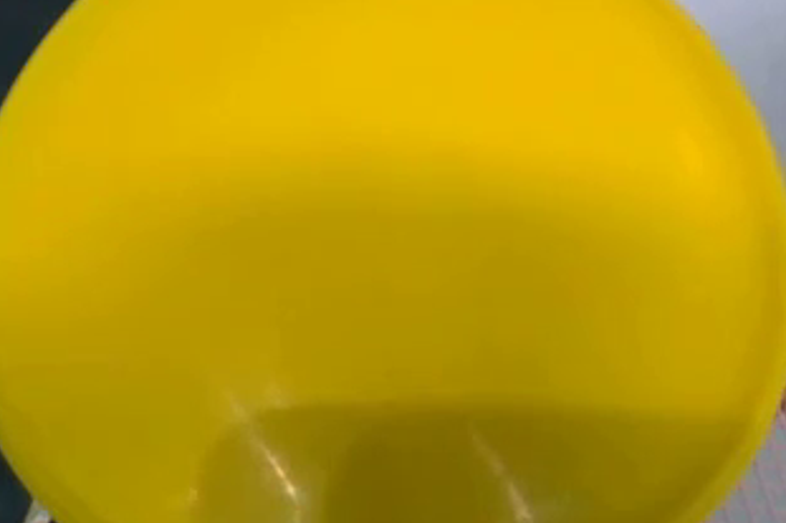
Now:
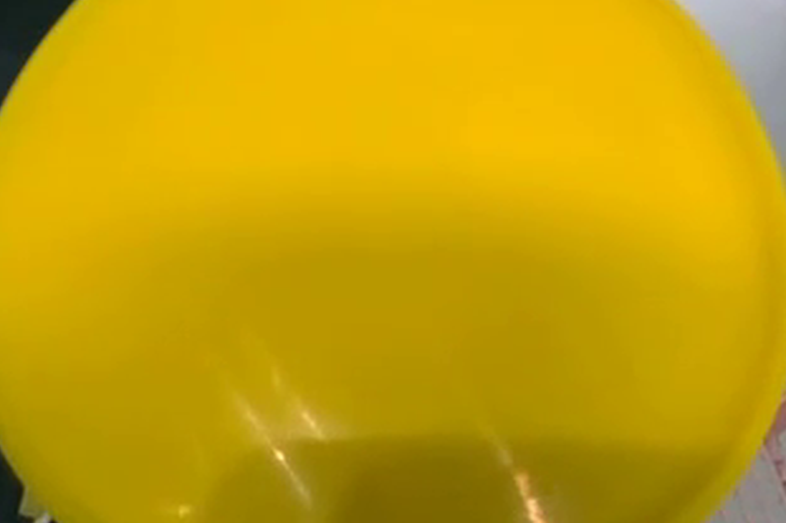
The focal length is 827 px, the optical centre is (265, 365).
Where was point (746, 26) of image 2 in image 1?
out of view
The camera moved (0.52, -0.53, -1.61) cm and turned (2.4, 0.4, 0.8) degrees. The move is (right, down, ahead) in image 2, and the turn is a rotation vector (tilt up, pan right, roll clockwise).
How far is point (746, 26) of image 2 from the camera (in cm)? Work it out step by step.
Match in image 1: out of view, so can't triangulate
Estimated depth ≈ 277.1 cm
